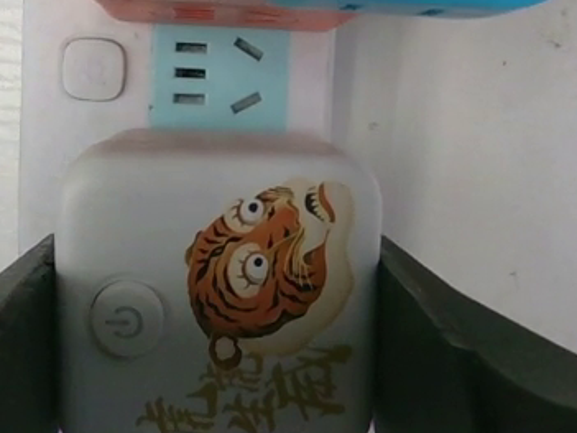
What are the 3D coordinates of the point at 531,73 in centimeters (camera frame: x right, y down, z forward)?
(7.0, -4.2, 21.1)

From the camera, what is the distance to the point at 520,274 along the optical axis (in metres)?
0.220

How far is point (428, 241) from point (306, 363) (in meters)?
0.101

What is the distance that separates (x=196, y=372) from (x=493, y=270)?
124mm

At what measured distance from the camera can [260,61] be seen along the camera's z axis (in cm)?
16.7

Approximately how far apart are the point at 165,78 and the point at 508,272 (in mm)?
119

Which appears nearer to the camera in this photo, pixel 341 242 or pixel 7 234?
pixel 341 242

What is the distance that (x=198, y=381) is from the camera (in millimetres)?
122

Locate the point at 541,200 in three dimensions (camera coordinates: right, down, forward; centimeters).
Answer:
(7.4, -0.5, 21.7)

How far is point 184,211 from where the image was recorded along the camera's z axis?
0.390 feet

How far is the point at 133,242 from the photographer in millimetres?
119

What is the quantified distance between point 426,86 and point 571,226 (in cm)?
6.1

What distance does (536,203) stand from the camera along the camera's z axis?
0.713 feet

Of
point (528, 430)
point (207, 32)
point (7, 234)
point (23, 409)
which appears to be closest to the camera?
point (528, 430)

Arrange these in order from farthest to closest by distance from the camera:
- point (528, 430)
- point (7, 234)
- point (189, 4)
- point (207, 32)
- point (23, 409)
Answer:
point (7, 234) → point (207, 32) → point (189, 4) → point (23, 409) → point (528, 430)

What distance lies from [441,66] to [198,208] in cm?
11.4

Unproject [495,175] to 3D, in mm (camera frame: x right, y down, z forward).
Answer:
(60, -12, 214)

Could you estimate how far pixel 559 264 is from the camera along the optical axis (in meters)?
0.221

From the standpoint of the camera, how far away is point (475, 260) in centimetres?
21.8

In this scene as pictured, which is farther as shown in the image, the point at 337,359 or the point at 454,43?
the point at 454,43

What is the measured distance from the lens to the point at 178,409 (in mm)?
122

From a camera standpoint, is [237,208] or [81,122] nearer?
[237,208]

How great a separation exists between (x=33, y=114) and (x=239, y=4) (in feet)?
0.272
